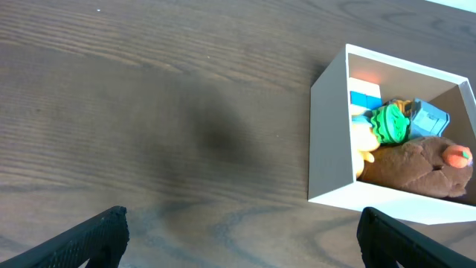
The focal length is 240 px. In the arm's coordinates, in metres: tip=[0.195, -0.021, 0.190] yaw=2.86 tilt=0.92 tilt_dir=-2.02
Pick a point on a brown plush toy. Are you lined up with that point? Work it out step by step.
Brown plush toy: at (409, 168)
Where the gripper would land if it went straight down: (200, 240)
Error right in the picture ≈ 0.217 m
Error up in the picture ≈ 0.071 m
Picture right, in the arm's axes = (cos(yaw), sin(yaw)) = (cos(2.86), sin(2.86)) = (-0.961, 0.278)
Picture up, in the arm's axes = (-sin(yaw), cos(yaw)) = (-0.278, -0.961)
Move = error right * picture right + error up * picture up = 0.217 * (-0.961, 0.278) + 0.071 * (-0.278, -0.961) = (-0.228, -0.008) m
New position = tip + move = (0.195, -0.021) + (-0.228, -0.008) = (-0.033, -0.029) m
Distance to move = sqrt((-0.228)^2 + (-0.008)^2) = 0.228 m
Lined up (within 0.02 m)? 0.228 >= 0.02, so no
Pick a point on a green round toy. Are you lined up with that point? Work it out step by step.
Green round toy: at (390, 123)
Where the gripper would land if it went straight down: (200, 240)
Error right in the picture ≈ 0.224 m
Error up in the picture ≈ 0.136 m
Picture right, in the arm's axes = (cos(yaw), sin(yaw)) = (cos(2.86), sin(2.86)) = (-0.961, 0.278)
Picture up, in the arm's axes = (-sin(yaw), cos(yaw)) = (-0.278, -0.961)
Move = error right * picture right + error up * picture up = 0.224 * (-0.961, 0.278) + 0.136 * (-0.278, -0.961) = (-0.253, -0.068) m
New position = tip + move = (0.195, -0.021) + (-0.253, -0.068) = (-0.058, -0.089) m
Distance to move = sqrt((-0.253)^2 + (-0.068)^2) = 0.262 m
Lined up (within 0.02 m)? 0.262 >= 0.02, so no
